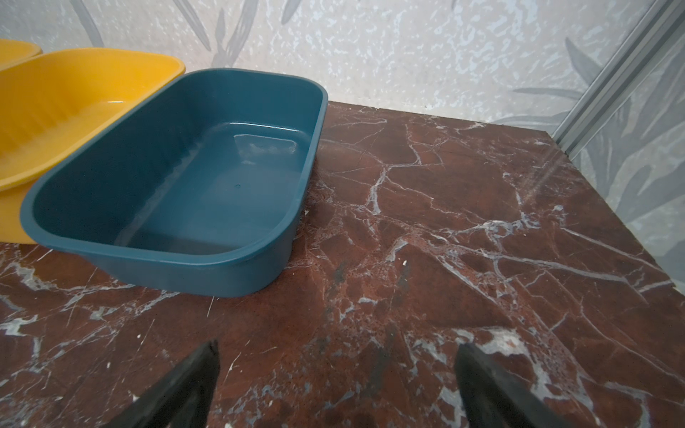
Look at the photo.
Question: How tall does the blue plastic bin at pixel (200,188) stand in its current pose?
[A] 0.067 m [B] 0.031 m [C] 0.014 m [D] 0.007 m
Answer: A

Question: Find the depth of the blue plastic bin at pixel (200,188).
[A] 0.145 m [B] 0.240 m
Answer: B

